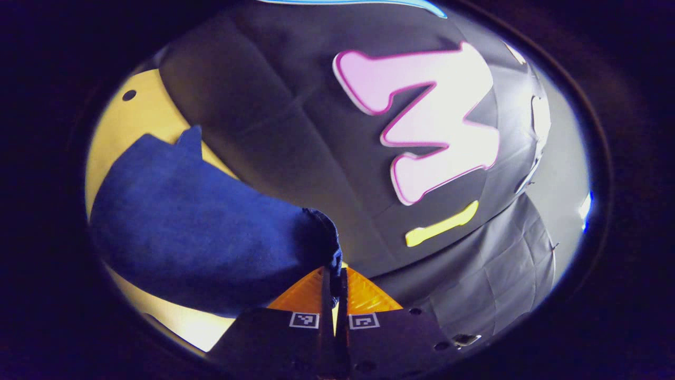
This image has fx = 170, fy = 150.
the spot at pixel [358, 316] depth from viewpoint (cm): 5.8
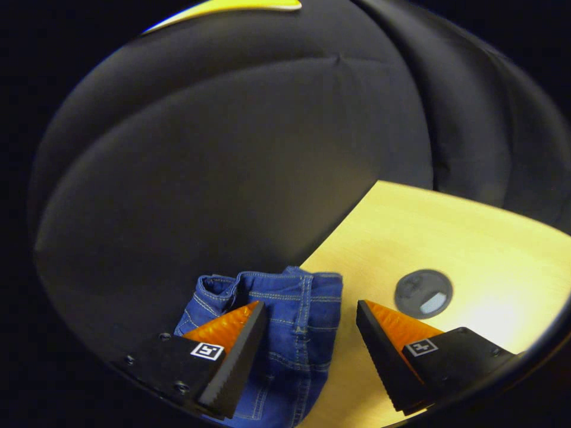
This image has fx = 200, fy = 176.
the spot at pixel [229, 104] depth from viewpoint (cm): 14.9
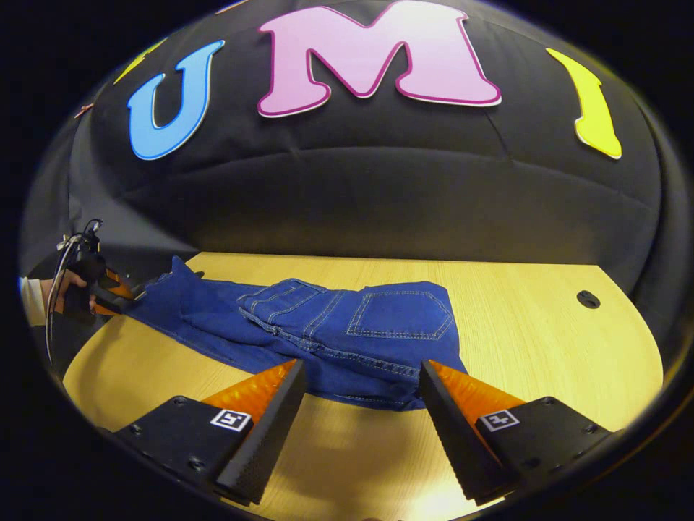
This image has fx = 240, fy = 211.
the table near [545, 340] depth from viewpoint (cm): 20.3
